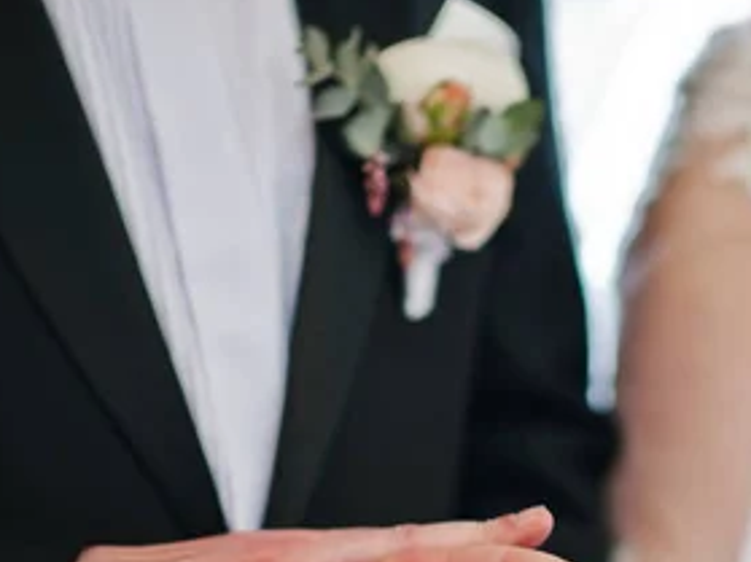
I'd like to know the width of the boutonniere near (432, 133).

8.1 centimeters.

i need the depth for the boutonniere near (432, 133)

99.2 centimeters.

